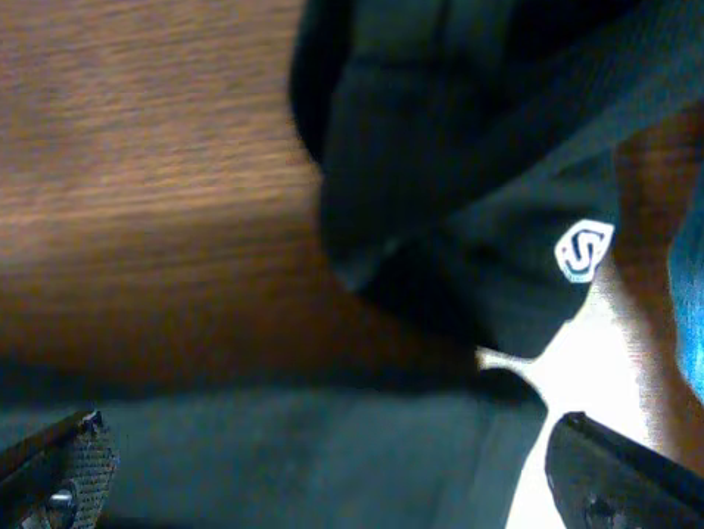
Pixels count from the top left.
<question>in my own camera frame should I move up or down so I'm pointing straight at the small white logo</question>
<answer>up</answer>
<question>If I wanted my jaws lined up with the small white logo, how far would I slide sideways? (in cm)</question>
<answer>right by 6.6cm</answer>
<question>Relative to the gripper, is the dark fabric near column 469, row 99 on the left? (Y/N)</question>
<answer>N</answer>
<question>End effector frame, image vertical: up or down toward the dark fabric near column 469, row 99?</question>
<answer>up</answer>
<question>Measured only along the gripper's pointing direction, how far away from the fingertips is the dark fabric near column 469, row 99? (in cm)</question>
<answer>5.5cm</answer>
<question>How much approach distance remains between the fingertips and the small white logo? (in cm)</question>
<answer>4.4cm</answer>
